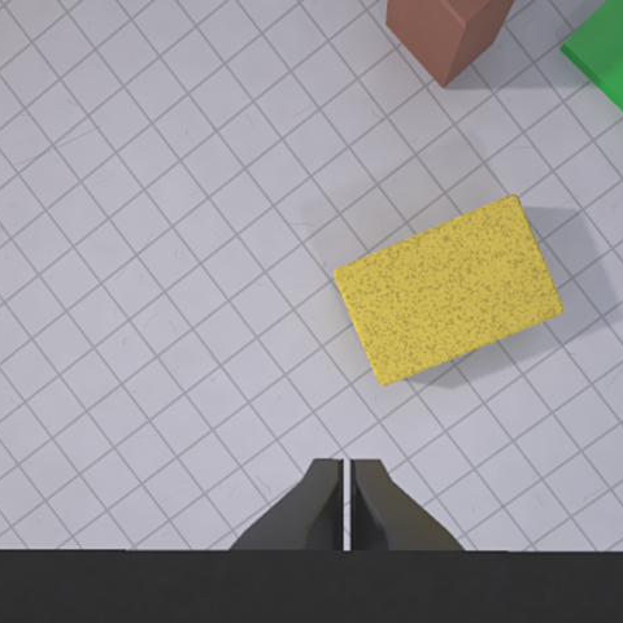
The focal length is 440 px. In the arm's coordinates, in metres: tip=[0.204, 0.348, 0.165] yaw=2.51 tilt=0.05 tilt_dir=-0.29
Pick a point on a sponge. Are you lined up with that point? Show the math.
Sponge: pixel (448, 290)
Spot straight below the gripper: (357, 388)
Error right in the picture ~ 0.052 m
Error up in the picture ~ 0.063 m
Picture right, in the arm's axes = (cos(yaw), sin(yaw)) = (cos(2.51), sin(2.51)) = (-0.807, 0.590)
Picture up, in the arm's axes = (-sin(yaw), cos(yaw)) = (-0.590, -0.807)
Move = error right * picture right + error up * picture up = 0.052 * (-0.807, 0.590) + 0.063 * (-0.590, -0.807) = (-0.079, -0.020) m
Goal = tip + move = (0.204, 0.348) + (-0.079, -0.020) = (0.125, 0.328) m
Length of the move = sqrt((-0.079)**2 + (-0.020)**2) = 0.081 m
Lined up (within 0.02 m)? 0.081 >= 0.02, so no
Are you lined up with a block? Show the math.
Block: pixel (447, 31)
Spot straight below the gripper: (357, 388)
Error right in the picture ~ 0.048 m
Error up in the picture ~ 0.197 m
Picture right, in the arm's axes = (cos(yaw), sin(yaw)) = (cos(2.51), sin(2.51)) = (-0.807, 0.590)
Picture up, in the arm's axes = (-sin(yaw), cos(yaw)) = (-0.590, -0.807)
Move = error right * picture right + error up * picture up = 0.048 * (-0.807, 0.590) + 0.197 * (-0.590, -0.807) = (-0.155, -0.131) m
Goal = tip + move = (0.204, 0.348) + (-0.155, -0.131) = (0.049, 0.217) m
Length of the move = sqrt((-0.155)**2 + (-0.131)**2) = 0.203 m
Lined up (within 0.02 m)? 0.203 >= 0.02, so no
